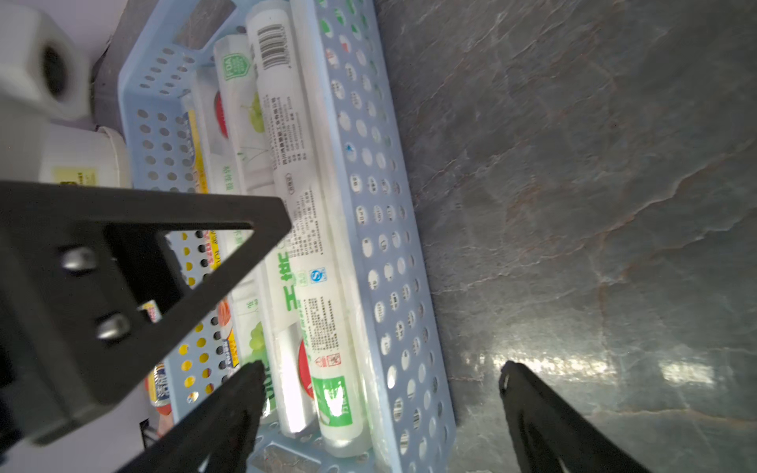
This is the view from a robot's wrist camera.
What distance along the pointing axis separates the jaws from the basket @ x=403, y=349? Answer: ~3.6 centimetres
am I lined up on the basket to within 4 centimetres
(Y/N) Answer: Y
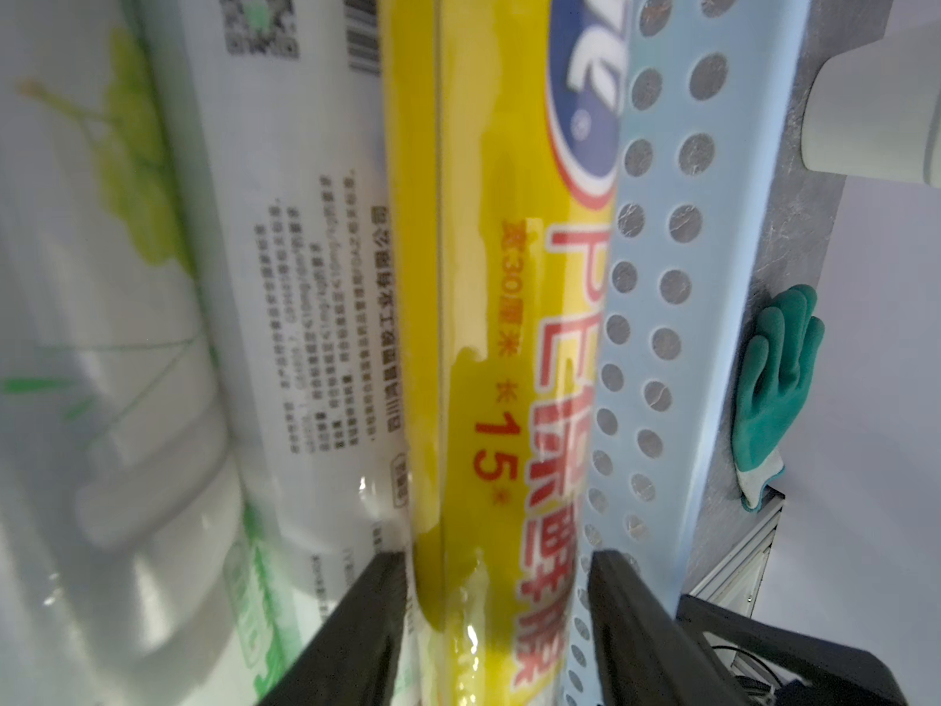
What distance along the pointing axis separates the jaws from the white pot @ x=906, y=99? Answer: ~19.2 centimetres
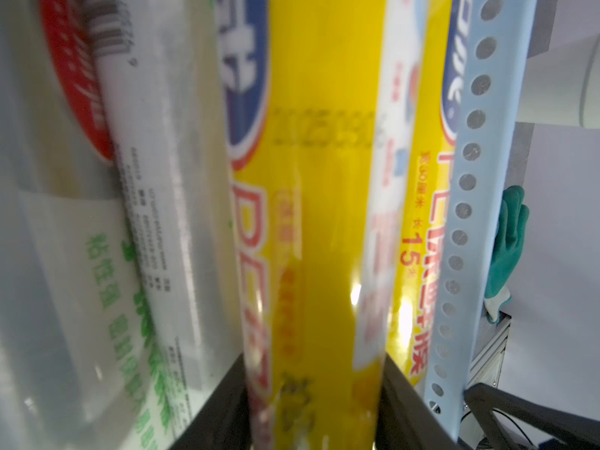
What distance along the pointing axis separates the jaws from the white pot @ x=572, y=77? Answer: ~22.5 centimetres
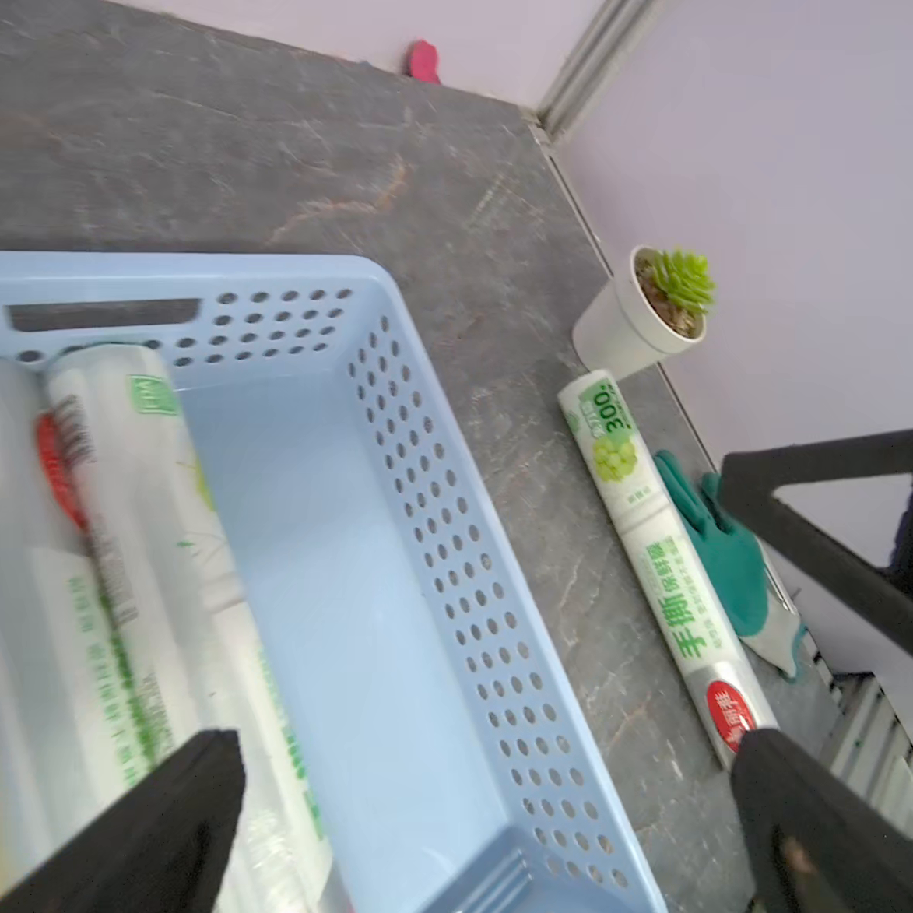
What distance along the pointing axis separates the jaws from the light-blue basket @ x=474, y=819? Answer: ~10.6 centimetres
